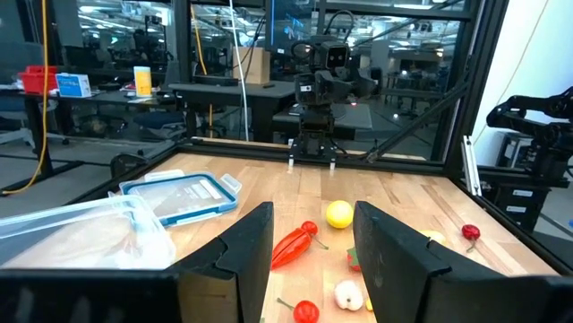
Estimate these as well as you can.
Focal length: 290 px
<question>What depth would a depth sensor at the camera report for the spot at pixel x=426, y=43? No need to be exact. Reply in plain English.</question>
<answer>The scene depth at the spot at pixel x=426, y=43 is 2.63 metres.</answer>
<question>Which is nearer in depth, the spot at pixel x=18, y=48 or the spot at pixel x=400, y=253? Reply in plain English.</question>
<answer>Comparing the spot at pixel x=18, y=48 with the spot at pixel x=400, y=253, the nearer to the camera is the spot at pixel x=400, y=253.</answer>
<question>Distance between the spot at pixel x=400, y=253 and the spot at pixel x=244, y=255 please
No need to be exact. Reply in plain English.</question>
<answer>From the spot at pixel x=400, y=253 to the spot at pixel x=244, y=255 it is 0.04 metres.</answer>
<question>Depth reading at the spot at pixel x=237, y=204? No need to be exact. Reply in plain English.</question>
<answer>From the lens, the spot at pixel x=237, y=204 is about 0.53 metres away.</answer>
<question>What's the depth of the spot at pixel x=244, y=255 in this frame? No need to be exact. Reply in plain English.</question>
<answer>From where the picture was taken, the spot at pixel x=244, y=255 is about 0.07 metres away.</answer>
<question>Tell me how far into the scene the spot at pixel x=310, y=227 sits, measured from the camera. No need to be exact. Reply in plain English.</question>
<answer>The picture puts the spot at pixel x=310, y=227 at a depth of 0.44 metres.</answer>
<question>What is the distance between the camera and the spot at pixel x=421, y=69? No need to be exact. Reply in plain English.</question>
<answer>The picture puts the spot at pixel x=421, y=69 at a depth of 2.72 metres.</answer>
